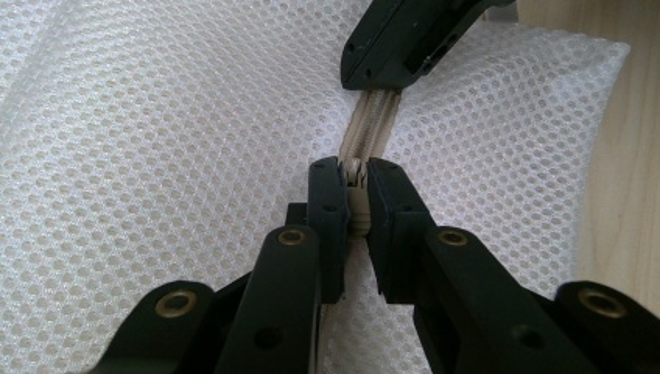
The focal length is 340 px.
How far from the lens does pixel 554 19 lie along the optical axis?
5.62 inches

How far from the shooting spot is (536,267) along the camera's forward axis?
0.11m

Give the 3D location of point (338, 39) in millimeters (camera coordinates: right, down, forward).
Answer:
(3, -57, 131)

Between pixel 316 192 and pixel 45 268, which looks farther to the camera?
pixel 45 268

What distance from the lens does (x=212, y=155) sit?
11.6cm

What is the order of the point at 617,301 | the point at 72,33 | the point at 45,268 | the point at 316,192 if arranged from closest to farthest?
the point at 617,301 → the point at 316,192 → the point at 45,268 → the point at 72,33

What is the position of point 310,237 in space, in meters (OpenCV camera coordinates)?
(-0.004, 0.010, 0.067)

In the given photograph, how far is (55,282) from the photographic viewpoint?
0.333ft

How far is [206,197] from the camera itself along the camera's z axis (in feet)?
0.37

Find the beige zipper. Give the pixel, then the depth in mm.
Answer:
[371,128], 120 mm

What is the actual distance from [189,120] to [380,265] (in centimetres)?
8.4

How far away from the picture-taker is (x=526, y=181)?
0.12 meters

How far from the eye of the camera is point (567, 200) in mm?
121

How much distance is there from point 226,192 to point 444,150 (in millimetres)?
78

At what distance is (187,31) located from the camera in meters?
0.13

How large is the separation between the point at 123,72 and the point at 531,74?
0.15 metres

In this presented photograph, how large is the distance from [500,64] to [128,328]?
0.474 ft

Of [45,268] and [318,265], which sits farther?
[45,268]
